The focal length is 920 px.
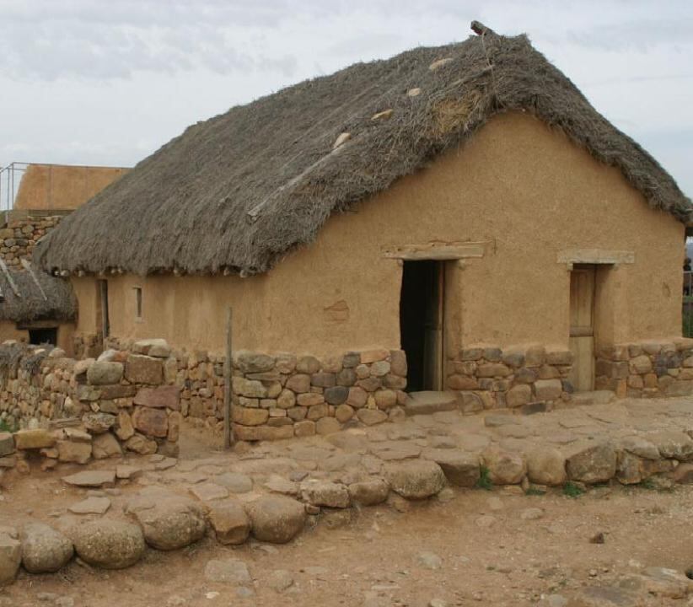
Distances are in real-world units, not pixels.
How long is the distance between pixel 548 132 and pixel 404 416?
12.8 ft

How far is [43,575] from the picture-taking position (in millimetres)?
6375

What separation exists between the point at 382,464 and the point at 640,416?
3880mm

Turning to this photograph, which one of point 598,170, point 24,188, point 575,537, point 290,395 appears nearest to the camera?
point 575,537

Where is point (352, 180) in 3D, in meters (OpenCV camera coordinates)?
(0.07, -1.28, 9.60)

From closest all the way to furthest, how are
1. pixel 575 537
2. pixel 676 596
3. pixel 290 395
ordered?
pixel 676 596, pixel 575 537, pixel 290 395

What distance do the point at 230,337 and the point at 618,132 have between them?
5588 mm

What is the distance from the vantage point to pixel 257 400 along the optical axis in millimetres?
9578

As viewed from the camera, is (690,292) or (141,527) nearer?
(141,527)

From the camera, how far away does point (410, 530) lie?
7984 millimetres

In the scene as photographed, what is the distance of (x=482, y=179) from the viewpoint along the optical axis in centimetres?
1075

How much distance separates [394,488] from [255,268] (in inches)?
104

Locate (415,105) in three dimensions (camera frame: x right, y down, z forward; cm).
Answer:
(76, -219, 1020)

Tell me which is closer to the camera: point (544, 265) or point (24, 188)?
point (544, 265)

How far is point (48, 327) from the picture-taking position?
1606 centimetres

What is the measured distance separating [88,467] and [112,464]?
8.0 inches

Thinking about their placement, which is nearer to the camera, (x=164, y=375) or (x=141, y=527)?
(x=141, y=527)

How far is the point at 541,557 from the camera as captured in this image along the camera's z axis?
24.4 feet

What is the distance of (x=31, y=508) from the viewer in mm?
7137

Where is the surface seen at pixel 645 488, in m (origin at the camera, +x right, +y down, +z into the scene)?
(3.03, 1.88, 9.32)

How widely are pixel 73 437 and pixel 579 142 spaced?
691cm

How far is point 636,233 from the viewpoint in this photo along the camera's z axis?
39.1 ft

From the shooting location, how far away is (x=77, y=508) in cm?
705
